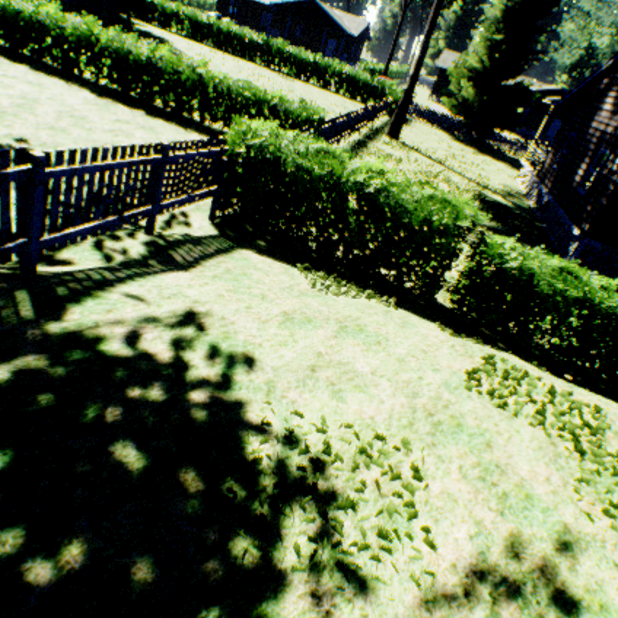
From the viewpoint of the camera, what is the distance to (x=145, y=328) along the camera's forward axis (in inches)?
189

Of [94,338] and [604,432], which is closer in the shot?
[94,338]

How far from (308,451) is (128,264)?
4.30m

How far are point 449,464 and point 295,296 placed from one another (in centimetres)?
361

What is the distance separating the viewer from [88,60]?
649 inches

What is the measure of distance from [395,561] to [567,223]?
1650 centimetres

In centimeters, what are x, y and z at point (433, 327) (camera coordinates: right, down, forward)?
(210, 30, 782)

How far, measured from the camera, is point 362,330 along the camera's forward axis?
6149mm

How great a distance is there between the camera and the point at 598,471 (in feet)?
14.3

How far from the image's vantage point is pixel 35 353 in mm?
4066

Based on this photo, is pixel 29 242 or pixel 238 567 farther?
pixel 29 242

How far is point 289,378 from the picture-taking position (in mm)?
4568

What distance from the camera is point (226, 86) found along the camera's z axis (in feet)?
50.9

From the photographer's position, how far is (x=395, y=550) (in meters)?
3.05

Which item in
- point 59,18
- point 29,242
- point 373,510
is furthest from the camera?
point 59,18

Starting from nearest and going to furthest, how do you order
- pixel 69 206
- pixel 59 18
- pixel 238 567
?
pixel 238 567 < pixel 69 206 < pixel 59 18

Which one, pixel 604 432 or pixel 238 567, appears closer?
pixel 238 567

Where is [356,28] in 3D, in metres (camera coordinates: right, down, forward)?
(6.49, -38.25, 62.88)

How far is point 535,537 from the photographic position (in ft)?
11.3

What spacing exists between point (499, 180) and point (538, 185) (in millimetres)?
4441

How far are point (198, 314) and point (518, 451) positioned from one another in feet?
11.8

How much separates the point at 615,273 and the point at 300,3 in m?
56.9

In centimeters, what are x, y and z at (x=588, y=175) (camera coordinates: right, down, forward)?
(1010, -483, 1672)
